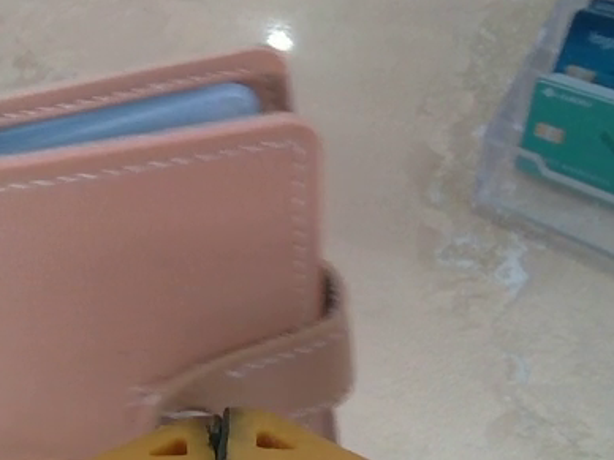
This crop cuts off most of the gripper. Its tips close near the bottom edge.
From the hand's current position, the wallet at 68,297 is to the left.
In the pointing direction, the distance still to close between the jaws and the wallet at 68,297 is 0.4 in.
